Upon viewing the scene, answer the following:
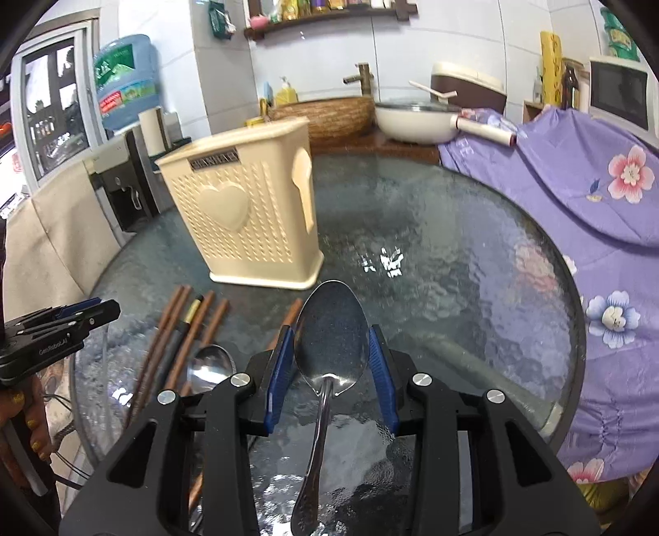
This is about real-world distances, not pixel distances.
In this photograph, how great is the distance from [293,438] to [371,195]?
374mm

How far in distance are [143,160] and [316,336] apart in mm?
937

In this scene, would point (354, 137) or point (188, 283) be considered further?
point (354, 137)

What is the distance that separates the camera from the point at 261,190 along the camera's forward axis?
189 millimetres

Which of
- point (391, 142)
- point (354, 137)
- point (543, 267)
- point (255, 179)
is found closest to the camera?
point (255, 179)

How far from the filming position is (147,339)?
0.725 ft

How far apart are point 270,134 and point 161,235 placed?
0.384 m

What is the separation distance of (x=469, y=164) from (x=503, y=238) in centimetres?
41.2

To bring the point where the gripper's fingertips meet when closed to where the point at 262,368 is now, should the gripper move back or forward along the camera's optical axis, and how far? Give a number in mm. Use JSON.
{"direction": "back", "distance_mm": 46}

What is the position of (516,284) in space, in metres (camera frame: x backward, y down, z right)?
(-0.224, 0.020, 0.208)

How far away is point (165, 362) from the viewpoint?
0.197m

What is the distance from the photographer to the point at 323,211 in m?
0.386

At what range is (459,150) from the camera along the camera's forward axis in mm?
604

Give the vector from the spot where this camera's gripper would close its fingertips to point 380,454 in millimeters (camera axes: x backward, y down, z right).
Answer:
(-1, 87, 33)

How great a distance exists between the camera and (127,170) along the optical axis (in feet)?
2.098

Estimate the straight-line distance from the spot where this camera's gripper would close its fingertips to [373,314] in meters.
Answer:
0.103

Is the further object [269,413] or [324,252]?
[324,252]

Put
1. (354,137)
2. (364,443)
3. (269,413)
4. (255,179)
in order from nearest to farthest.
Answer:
(269,413)
(364,443)
(255,179)
(354,137)

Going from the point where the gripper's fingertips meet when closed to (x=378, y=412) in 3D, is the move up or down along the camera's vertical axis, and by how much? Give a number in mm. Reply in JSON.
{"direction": "down", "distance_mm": 66}

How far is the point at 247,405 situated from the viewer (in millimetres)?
66

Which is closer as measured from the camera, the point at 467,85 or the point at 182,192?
the point at 182,192

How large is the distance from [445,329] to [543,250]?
0.218 meters

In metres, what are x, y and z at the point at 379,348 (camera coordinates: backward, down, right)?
(-0.098, 0.033, 0.020)

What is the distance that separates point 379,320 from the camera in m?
0.218

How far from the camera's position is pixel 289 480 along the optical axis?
0.120 m

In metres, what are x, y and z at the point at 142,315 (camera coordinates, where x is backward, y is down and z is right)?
(-0.252, 0.062, -0.236)

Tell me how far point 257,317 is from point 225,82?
104.3cm
